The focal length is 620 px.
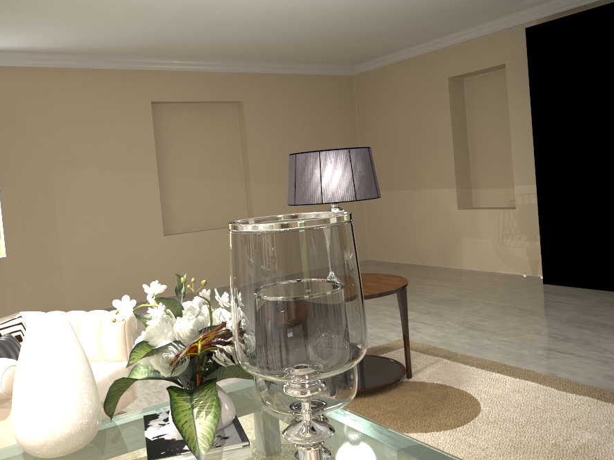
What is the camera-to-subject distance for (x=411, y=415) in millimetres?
2689

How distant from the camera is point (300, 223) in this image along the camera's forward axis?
105 cm

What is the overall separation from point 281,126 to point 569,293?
11.4 ft

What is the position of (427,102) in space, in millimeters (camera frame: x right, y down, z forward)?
(1262, -1340, 6441)

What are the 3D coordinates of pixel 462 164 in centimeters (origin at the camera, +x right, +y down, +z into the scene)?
(158, -67, 631)

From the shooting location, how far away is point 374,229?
7.41 meters

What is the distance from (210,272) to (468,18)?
3510 mm

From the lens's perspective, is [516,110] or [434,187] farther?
[434,187]

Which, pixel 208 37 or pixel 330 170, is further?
pixel 208 37

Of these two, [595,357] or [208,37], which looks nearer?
[595,357]

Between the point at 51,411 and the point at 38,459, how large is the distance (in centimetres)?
552

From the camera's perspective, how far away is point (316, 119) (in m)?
7.10

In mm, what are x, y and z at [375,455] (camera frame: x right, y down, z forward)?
(590, 1934, 5387)

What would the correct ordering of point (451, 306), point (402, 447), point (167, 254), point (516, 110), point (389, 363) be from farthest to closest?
point (167, 254) > point (516, 110) > point (402, 447) > point (451, 306) > point (389, 363)

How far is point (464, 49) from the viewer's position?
5956 millimetres

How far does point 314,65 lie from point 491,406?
16.8 feet

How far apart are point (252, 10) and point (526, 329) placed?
299 cm

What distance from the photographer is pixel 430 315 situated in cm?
449

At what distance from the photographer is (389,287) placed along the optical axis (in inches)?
117

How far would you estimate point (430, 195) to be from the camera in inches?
259

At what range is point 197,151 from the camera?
21.1 ft

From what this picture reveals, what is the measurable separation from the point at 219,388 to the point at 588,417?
5.15 ft

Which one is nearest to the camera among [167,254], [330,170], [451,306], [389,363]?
[330,170]
